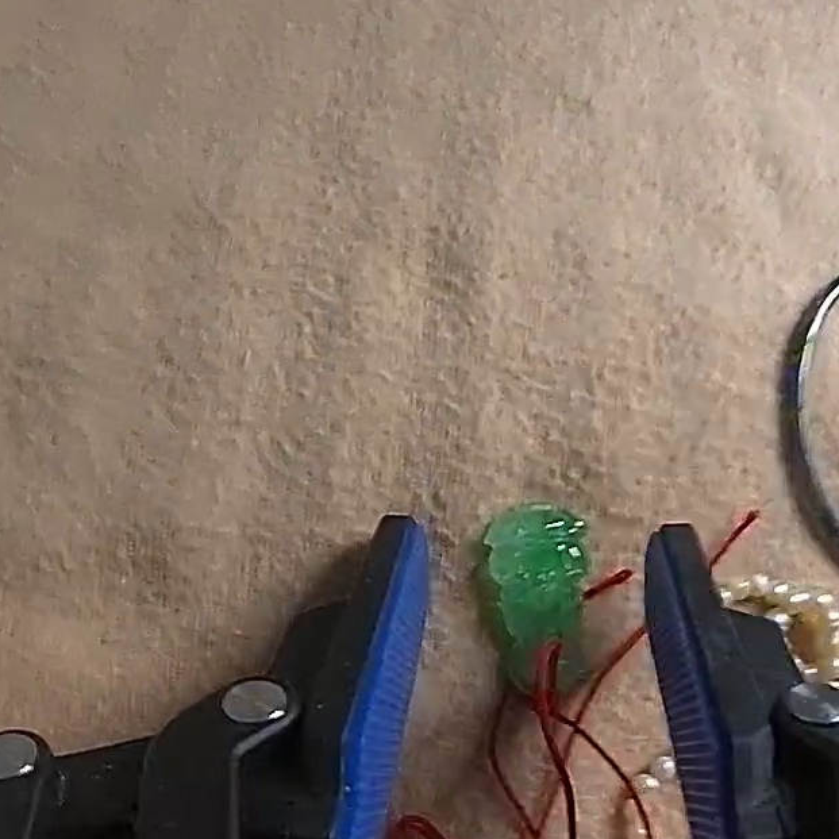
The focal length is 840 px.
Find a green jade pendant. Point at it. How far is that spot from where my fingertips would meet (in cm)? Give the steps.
Where the fingertips would meet: pixel (525, 550), depth ≈ 13.1 cm
Green jade pendant: pixel (528, 545), depth ≈ 13.0 cm
Ahead = object depth - fingertip depth = 13.0 - 13.1 = -0.1 cm
Right of the fingertips ≈ 0.0 cm
Down from the fingertips ≈ -0.1 cm
Total distance = √(ahead² + right² + down²) = √((-0.1)² + 0.0² + (-0.1)²) = 0.1 cm
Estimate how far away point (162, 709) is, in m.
0.105
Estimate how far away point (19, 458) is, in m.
0.109
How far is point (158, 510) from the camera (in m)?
0.115
